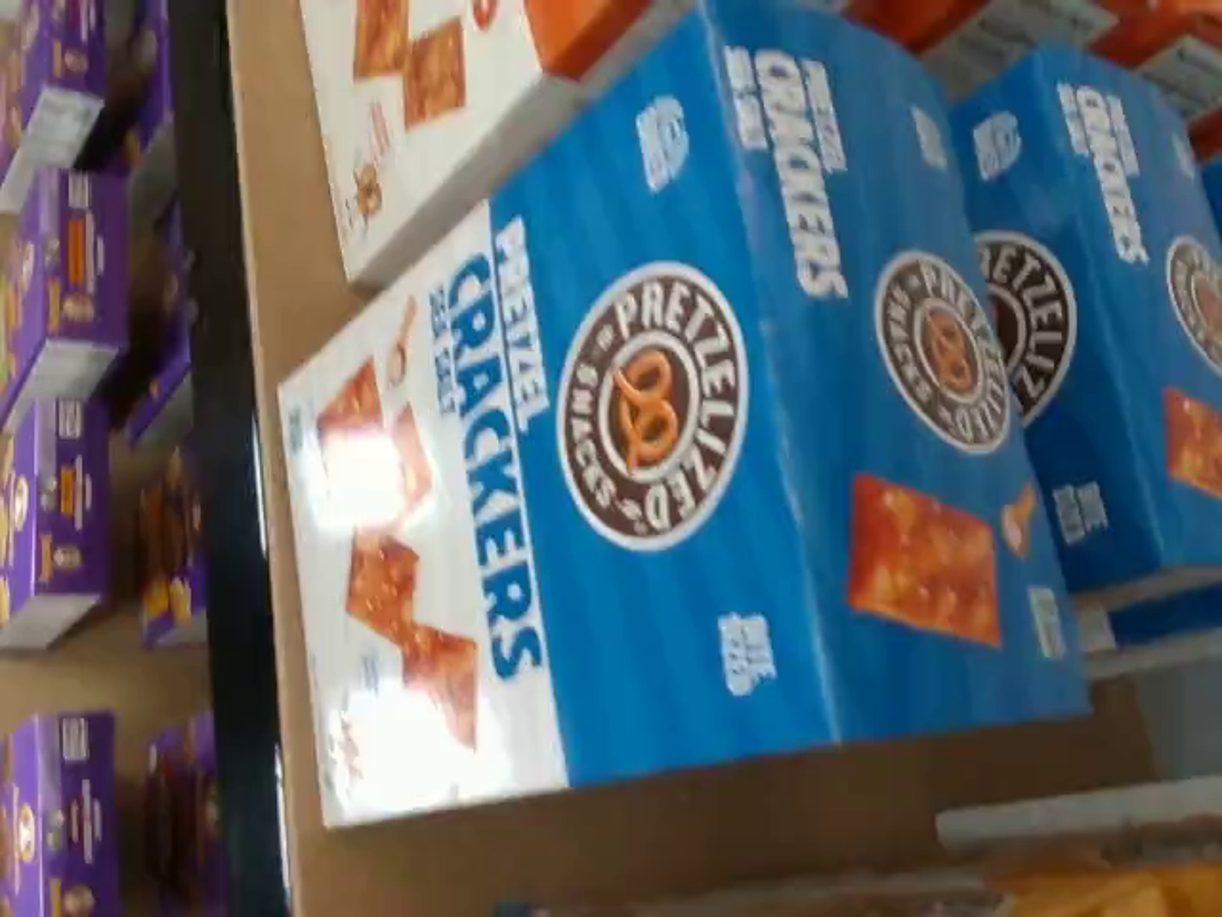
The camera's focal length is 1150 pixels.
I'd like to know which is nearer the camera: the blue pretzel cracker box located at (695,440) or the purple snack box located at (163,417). blue pretzel cracker box
